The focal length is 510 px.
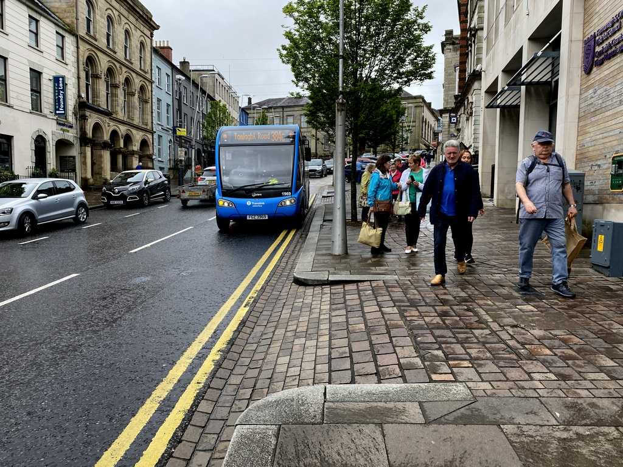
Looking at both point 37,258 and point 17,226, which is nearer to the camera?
point 37,258

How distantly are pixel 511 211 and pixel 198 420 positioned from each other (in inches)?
618

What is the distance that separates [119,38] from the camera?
1416 inches

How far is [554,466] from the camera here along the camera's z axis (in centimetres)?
257

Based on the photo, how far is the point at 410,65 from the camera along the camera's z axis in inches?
567

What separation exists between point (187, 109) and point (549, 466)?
181 feet

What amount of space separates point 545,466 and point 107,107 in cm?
3680

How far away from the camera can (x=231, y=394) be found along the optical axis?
392 centimetres

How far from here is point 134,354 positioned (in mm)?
4789

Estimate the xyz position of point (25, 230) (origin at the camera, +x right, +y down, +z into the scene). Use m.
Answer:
(-7.69, -0.07, 13.66)

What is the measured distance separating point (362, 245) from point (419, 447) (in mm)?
7565

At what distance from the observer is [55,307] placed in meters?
6.45

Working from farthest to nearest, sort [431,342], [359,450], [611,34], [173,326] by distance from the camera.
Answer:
[611,34] → [173,326] → [431,342] → [359,450]

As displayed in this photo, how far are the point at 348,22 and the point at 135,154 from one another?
2884 cm

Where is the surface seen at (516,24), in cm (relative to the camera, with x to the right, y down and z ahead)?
(673, -689, 1667)

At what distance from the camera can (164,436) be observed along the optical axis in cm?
331

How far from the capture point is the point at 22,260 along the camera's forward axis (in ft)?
32.7

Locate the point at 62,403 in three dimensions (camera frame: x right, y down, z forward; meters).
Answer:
(-1.84, 1.26, 3.75)

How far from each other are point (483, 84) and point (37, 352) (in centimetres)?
2338

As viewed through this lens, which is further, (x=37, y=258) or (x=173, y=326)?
(x=37, y=258)

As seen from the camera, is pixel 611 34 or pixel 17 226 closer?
pixel 611 34

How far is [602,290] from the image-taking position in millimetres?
6176

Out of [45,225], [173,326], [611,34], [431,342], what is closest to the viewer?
[431,342]
